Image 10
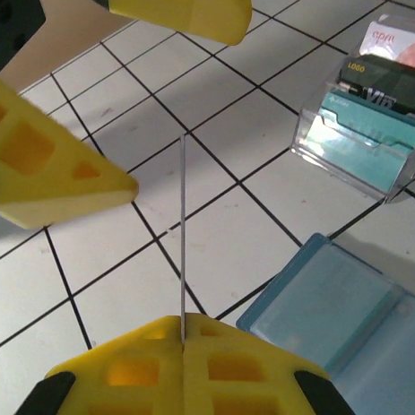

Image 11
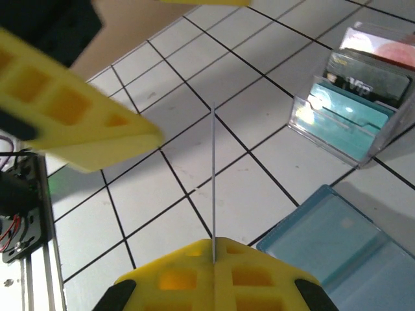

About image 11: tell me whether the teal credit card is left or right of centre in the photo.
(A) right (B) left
(A) right
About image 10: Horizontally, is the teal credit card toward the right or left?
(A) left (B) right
(B) right
